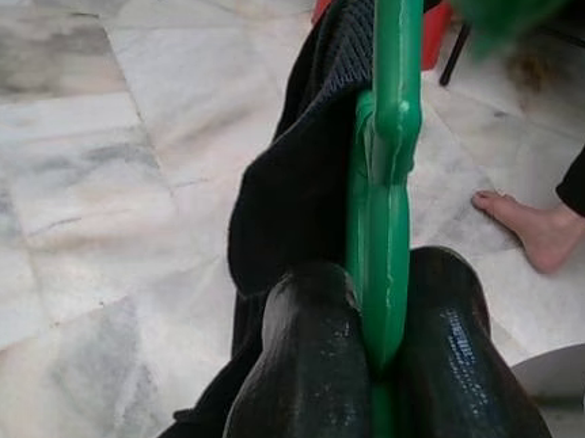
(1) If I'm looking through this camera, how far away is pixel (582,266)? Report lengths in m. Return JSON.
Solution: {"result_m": 1.080}
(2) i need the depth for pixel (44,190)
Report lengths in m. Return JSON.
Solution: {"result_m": 1.090}
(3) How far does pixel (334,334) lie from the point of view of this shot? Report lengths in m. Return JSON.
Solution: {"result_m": 0.066}
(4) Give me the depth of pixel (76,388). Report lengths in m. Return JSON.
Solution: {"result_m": 0.871}
